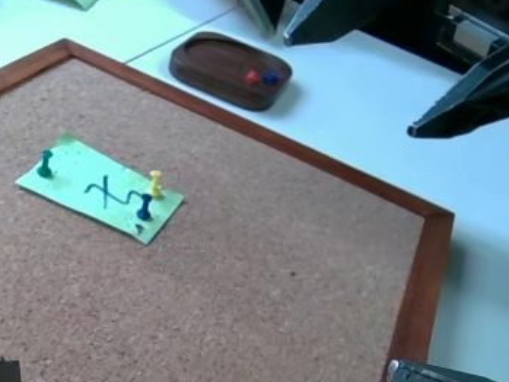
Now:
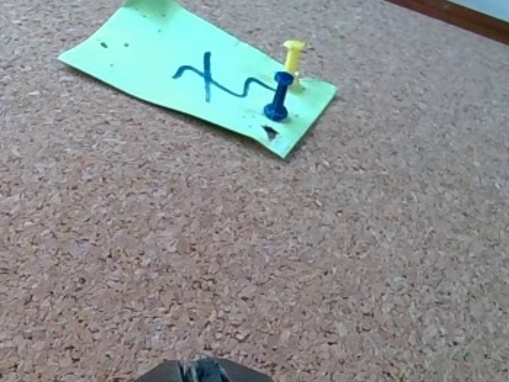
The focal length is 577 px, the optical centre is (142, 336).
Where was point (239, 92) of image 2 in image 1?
[124, 200]
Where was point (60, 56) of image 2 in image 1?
[15, 179]
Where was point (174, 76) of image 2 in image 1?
[85, 191]
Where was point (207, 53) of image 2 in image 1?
[106, 175]
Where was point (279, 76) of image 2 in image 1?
[144, 196]
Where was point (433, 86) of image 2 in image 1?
[247, 194]
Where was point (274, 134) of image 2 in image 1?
[142, 229]
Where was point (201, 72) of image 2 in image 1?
[102, 188]
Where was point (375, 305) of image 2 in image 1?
[182, 324]
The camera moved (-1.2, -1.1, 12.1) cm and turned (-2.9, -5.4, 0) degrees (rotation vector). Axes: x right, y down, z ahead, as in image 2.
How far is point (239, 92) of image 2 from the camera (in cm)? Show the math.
Match in image 1: (124, 200)
Lens distortion: small
Corrected for the turn = (124, 200) rotated by (2.9, 5.4, 0) degrees = (179, 169)
Shift in y = 169 - 92 = 77 px
Pixels from centre = 169 - 336 = -167 px
Depth = (focal length * move down - pixels from centre * move ahead) / shift = (577 * (-1.1) - (-167) * 12.1) / 77 = (-634.7 - (-2020.7)) / 77 = 1386 / 77 = 18.0 cm
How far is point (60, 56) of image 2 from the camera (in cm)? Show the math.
Match in image 1: (15, 179)
Lens distortion: small
Corrected for the turn = (15, 179) rotated by (2.9, 5.4, 0) degrees = (70, 150)
Shift in y = 150 - 56 = 94 px
Pixels from centre = 150 - 336 = -186 px
Depth = (focal length * move down - pixels from centre * move ahead) / shift = (577 * (-1.1) - (-186) * 12.1) / 94 = (-634.7 - (-2250.6)) / 94 = 1615.9 / 94 = 17.2 cm
